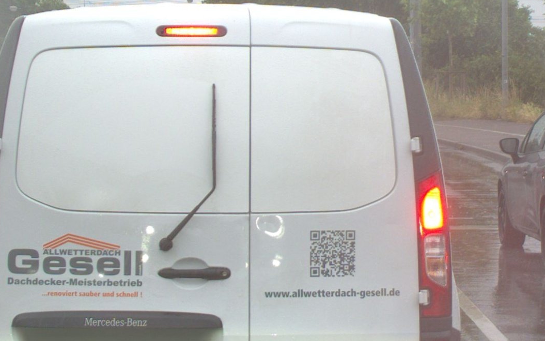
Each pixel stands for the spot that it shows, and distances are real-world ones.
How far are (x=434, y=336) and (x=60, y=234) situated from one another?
127 centimetres

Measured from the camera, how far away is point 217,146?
577 centimetres

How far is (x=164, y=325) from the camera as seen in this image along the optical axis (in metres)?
5.77

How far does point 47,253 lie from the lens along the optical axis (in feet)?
19.1

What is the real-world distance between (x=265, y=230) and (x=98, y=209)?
0.55m

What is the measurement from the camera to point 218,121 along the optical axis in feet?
19.0

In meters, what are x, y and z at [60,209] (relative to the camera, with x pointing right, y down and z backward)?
(-0.69, 0.13, -5.79)

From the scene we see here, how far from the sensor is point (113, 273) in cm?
578

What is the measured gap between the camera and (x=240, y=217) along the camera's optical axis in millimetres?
5753

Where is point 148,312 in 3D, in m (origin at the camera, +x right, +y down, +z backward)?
(-0.40, 0.45, -5.74)

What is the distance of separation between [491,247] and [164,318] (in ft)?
3.61

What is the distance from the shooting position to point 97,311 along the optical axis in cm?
578

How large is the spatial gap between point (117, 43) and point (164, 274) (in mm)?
769

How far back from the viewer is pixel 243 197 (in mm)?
5779

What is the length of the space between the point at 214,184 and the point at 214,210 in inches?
3.3

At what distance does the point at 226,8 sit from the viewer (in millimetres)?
5815

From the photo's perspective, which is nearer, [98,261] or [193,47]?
[98,261]

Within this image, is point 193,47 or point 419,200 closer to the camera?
point 419,200

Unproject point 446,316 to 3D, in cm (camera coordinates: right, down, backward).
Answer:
(57, 48, -584)

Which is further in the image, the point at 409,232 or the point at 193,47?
the point at 193,47

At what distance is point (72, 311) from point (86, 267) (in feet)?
0.49
